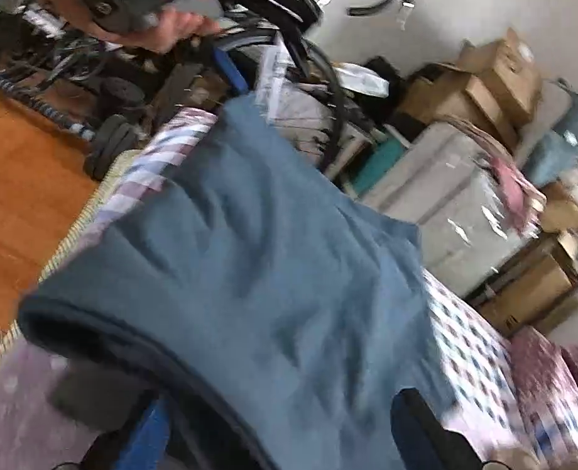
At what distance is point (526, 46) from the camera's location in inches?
48.36

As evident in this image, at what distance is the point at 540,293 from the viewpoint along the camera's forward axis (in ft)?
3.608

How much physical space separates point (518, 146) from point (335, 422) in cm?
142.5

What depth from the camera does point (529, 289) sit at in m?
1.117

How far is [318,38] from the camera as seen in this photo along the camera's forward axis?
4.743ft

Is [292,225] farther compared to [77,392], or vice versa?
[292,225]

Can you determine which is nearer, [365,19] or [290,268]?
[290,268]

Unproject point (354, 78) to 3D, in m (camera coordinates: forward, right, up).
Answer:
(1.257, 0.225, 0.549)

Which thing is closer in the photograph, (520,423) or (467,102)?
(520,423)

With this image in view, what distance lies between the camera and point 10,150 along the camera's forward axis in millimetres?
851

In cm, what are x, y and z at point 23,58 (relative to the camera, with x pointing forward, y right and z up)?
(111.8, -99.7, 72.5)

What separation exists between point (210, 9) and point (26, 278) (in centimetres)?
67.2

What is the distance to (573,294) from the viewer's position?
1160mm

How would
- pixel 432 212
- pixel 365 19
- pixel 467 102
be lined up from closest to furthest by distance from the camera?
pixel 432 212
pixel 467 102
pixel 365 19

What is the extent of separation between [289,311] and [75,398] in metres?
0.115

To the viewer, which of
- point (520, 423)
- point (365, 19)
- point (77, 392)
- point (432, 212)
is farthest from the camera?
point (365, 19)

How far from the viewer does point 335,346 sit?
0.207 metres

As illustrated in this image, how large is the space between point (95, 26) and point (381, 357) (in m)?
0.269

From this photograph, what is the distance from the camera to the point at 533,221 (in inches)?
40.21

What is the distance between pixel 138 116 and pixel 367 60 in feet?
3.154

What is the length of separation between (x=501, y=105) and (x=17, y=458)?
1572 millimetres

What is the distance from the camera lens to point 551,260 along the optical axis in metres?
1.092

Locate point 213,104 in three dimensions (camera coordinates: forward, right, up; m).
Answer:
(1.361, -0.274, 0.490)
